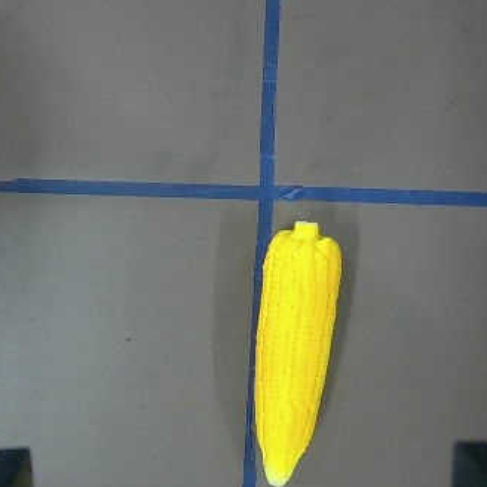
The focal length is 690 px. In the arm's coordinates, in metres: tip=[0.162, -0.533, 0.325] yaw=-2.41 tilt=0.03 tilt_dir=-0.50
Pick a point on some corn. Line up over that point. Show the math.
Corn: at (297, 351)
Going straight down, the gripper lands at: (213, 261)
Gap right in the image ≈ 0.052 m
Gap up in the image ≈ -0.054 m
Image right, in the arm's axes = (cos(yaw), sin(yaw)) = (cos(-2.41), sin(-2.41)) = (-0.744, -0.668)
Image up, in the arm's axes = (-sin(yaw), cos(yaw)) = (0.668, -0.744)
Move = gap right × image right + gap up × image up = 0.052 × (-0.744, -0.668) + (-0.054) × (0.668, -0.744) = (-0.075, 0.005) m
New position = tip + move = (0.162, -0.533) + (-0.075, 0.005) = (0.087, -0.528) m
Distance to move = √((-0.075)² + 0.005²) = 0.075 m
Already lined up (within 0.02 m)? 0.075 ≥ 0.02, so no
